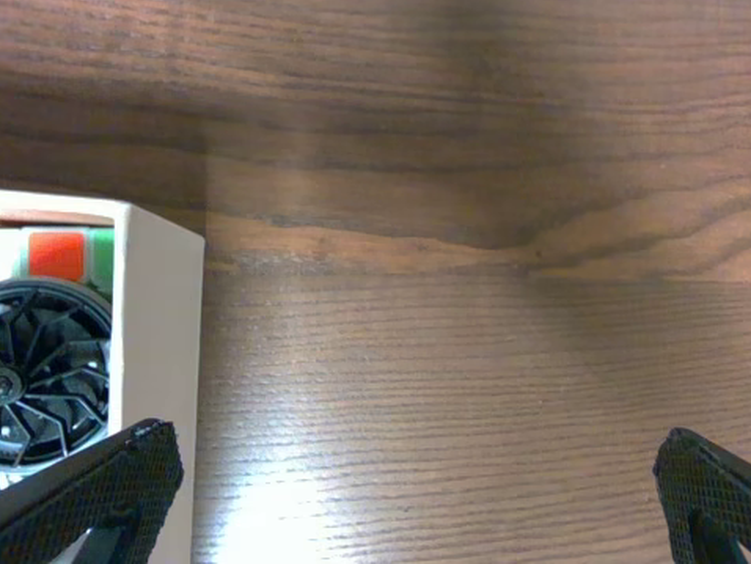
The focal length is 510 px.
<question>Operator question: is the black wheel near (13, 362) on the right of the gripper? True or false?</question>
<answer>False</answer>
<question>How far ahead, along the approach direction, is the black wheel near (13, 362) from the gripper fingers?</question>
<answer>1.5 inches</answer>
